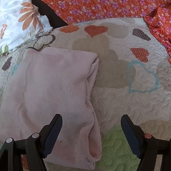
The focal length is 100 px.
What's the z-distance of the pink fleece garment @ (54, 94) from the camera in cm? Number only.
15.5
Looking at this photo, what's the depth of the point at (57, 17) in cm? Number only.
39.5
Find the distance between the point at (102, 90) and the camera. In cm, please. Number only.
20.5
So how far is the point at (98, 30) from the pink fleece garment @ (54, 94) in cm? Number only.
28.4
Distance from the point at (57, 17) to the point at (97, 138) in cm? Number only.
51.4
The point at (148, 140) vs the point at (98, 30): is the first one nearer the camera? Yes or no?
Yes.
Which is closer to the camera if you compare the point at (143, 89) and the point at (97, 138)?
point at (97, 138)
